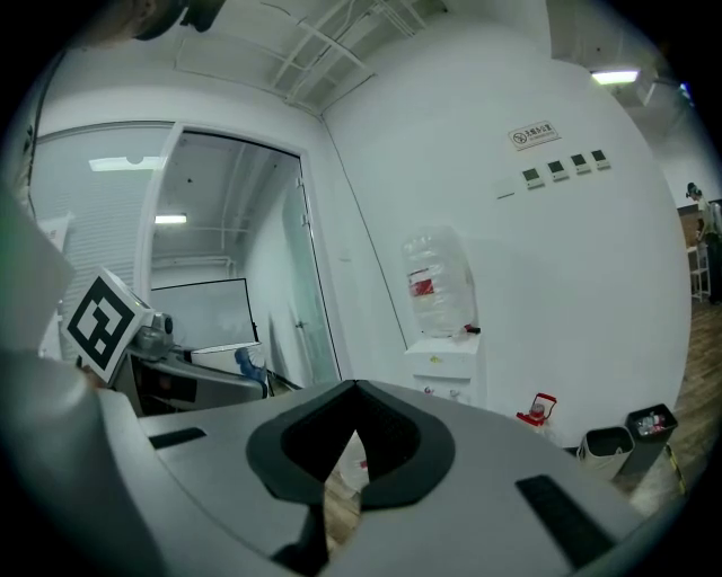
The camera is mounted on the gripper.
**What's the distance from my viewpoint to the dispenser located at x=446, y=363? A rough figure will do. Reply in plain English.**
Relative to the camera, the dispenser located at x=446, y=363 sits at a depth of 57cm.

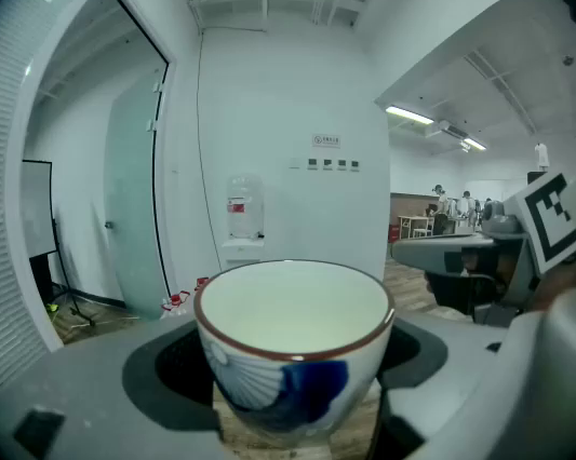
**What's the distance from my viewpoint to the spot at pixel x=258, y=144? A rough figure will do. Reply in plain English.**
Relative to the camera, the spot at pixel x=258, y=144 sits at a depth of 123cm.

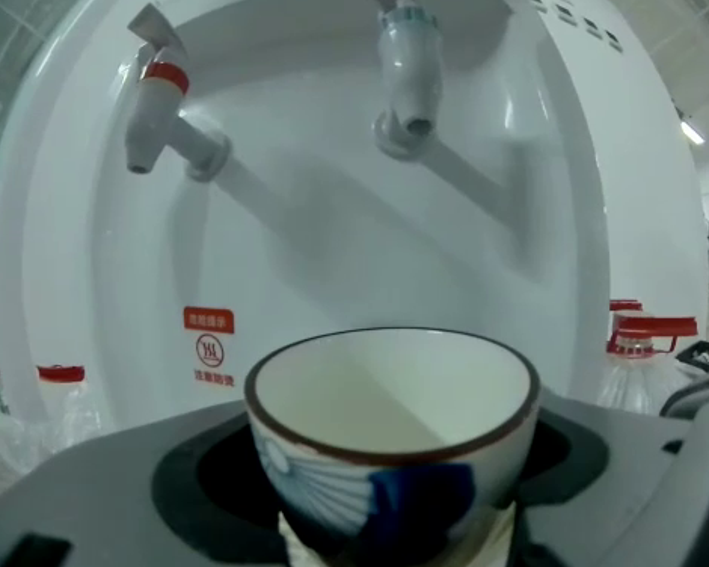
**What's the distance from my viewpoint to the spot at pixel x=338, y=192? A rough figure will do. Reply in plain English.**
Relative to the camera, the spot at pixel x=338, y=192 sits at a depth of 9cm.

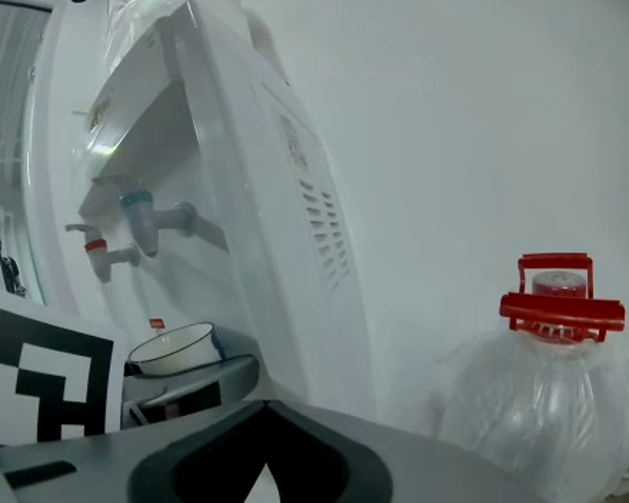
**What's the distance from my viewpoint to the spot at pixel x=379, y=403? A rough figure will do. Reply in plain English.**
Relative to the camera, the spot at pixel x=379, y=403 sits at a depth of 37cm.

